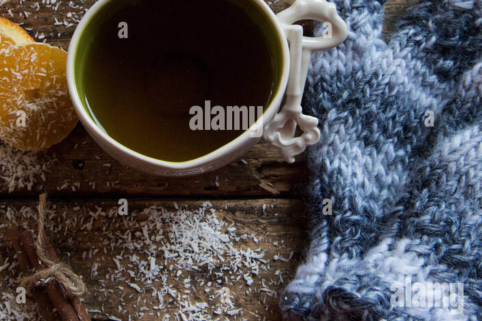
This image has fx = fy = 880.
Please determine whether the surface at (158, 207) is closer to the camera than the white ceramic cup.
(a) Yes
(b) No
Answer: (b) No
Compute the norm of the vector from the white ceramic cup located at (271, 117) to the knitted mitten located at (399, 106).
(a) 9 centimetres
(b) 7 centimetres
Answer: (a) 9 centimetres
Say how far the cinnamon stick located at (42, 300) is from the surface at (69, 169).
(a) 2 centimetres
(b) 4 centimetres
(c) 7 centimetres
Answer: (c) 7 centimetres
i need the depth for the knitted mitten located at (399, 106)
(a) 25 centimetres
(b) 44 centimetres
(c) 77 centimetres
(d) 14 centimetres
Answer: (b) 44 centimetres
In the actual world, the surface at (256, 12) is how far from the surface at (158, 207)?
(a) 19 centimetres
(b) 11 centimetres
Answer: (b) 11 centimetres
